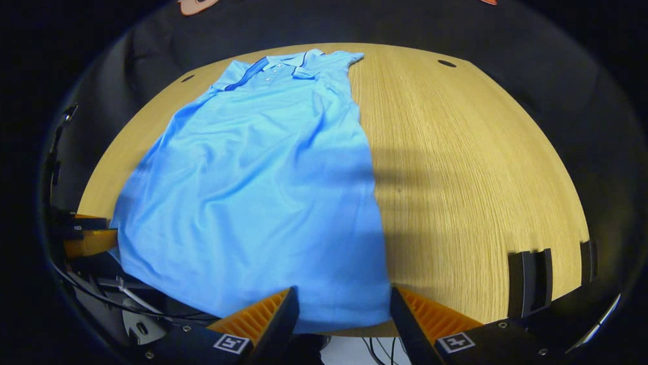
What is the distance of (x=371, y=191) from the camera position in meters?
0.169

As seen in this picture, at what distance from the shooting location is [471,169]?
18.0 cm

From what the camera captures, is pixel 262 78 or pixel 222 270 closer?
pixel 222 270

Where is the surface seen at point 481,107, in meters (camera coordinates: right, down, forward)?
(0.263, -0.158, 0.255)

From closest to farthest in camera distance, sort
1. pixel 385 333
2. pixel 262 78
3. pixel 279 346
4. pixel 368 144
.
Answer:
pixel 279 346 → pixel 385 333 → pixel 368 144 → pixel 262 78

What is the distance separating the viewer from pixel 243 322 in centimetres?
8.0

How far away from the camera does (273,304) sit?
105mm

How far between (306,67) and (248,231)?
0.359 meters

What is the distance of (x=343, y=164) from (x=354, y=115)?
79mm

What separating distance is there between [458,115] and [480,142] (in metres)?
0.064

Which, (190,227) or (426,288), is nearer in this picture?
(426,288)

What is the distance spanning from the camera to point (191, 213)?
0.170 meters

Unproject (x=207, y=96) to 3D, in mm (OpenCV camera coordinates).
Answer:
(-217, -187, 308)

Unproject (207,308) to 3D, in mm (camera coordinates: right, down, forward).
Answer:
(-98, 109, 116)

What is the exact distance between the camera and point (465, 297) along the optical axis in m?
0.108

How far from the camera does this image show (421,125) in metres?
0.225

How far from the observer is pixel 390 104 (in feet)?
0.837

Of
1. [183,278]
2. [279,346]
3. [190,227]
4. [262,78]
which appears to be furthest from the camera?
[262,78]

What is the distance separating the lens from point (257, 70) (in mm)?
374

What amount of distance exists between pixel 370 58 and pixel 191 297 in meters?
0.562

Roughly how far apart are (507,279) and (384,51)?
62.2 cm

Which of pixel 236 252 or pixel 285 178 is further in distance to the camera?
pixel 285 178

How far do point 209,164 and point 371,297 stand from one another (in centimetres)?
21.4
